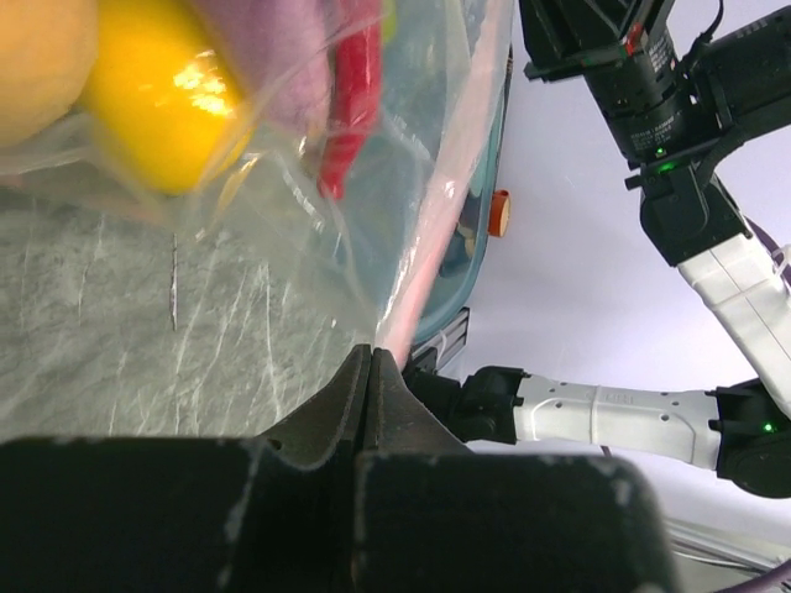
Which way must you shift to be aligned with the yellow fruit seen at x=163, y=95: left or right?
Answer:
Left for the yellow fruit seen at x=163, y=95.
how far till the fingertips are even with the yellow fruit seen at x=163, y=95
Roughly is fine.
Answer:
6 cm from the fingertips.
